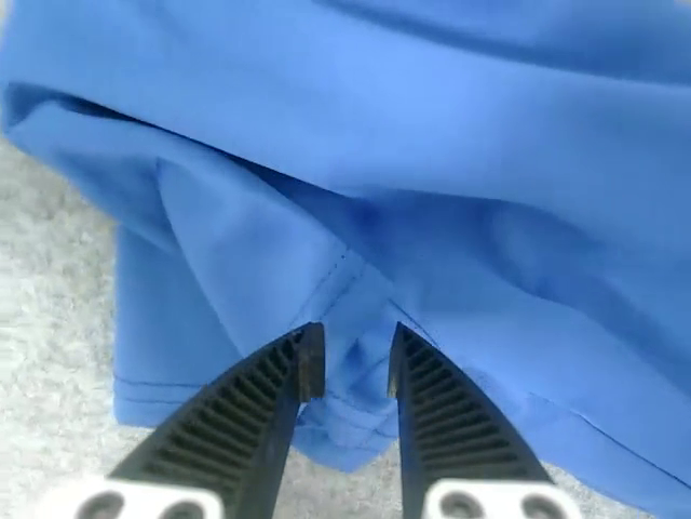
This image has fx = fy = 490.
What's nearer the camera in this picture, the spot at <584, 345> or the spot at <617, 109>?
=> The spot at <617, 109>.
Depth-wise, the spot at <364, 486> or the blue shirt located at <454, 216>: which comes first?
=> The blue shirt located at <454, 216>.
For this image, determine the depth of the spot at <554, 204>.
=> 139 mm.
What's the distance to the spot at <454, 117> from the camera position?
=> 128 mm.
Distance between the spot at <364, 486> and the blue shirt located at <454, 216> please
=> 112 mm.
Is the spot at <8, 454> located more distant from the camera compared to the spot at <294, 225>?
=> Yes.
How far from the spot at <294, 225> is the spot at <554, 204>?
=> 74 mm.
